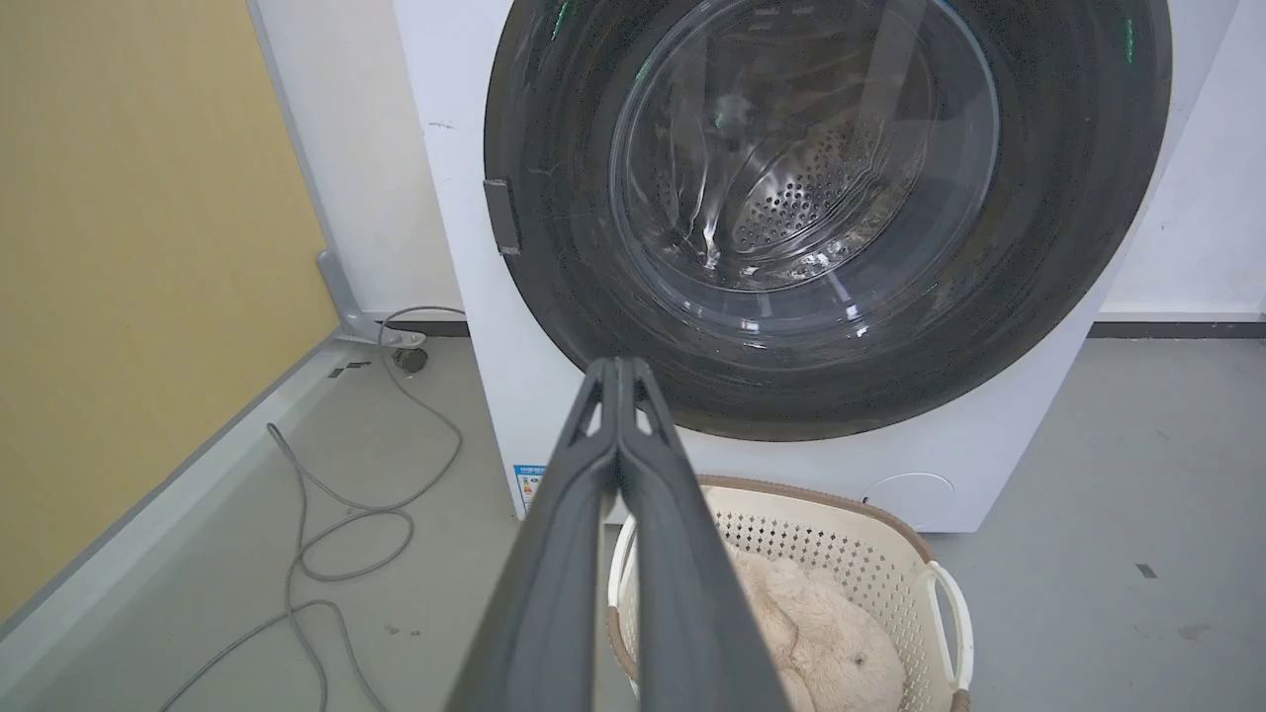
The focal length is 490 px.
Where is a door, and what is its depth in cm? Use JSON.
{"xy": [1077, 199], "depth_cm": 33.6}
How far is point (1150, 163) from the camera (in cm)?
31.3
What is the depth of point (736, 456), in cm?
55.5
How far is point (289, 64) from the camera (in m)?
0.837
